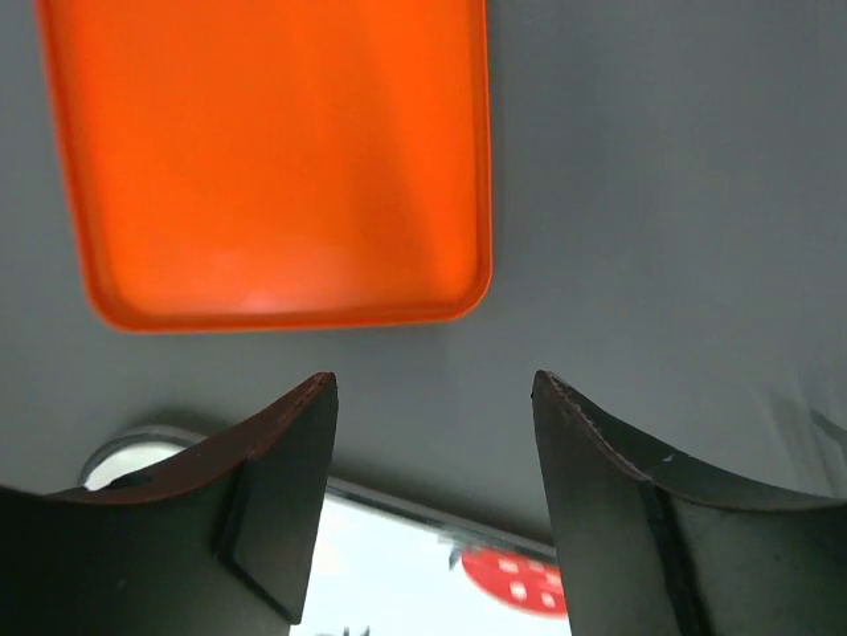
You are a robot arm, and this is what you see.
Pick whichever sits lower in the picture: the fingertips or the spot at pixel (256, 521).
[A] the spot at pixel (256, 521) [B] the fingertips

[A]

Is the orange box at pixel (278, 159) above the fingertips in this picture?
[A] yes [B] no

[A]

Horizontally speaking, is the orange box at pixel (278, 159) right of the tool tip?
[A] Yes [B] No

[B]

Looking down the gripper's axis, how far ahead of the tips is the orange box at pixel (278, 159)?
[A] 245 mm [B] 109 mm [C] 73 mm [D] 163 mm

[B]

